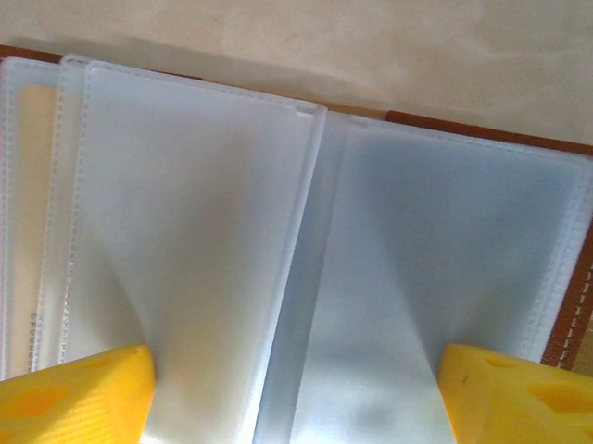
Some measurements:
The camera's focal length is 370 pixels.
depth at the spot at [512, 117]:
0.089 meters
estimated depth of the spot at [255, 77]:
0.092 meters
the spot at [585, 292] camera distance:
0.090 meters
